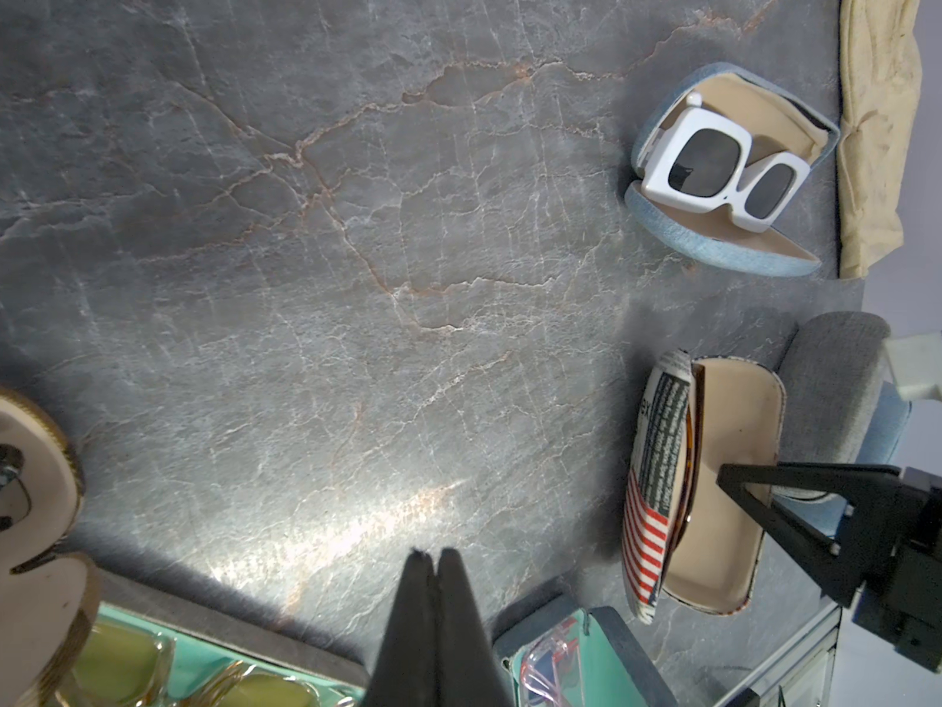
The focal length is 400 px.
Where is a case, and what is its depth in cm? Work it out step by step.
Position in the image: (713, 403)
Edge pixels: (679, 600), (721, 358)
Size in pixels = sqrt((721 - 679)^2 + (600 - 358)^2) = 246 px
True size ≈ 15.5 cm
Depth = focal length * true size / size in pixels = 400 * 15.5 / 246 = 25.2 cm
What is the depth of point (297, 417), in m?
0.173
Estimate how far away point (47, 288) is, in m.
0.131
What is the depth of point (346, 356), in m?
0.179
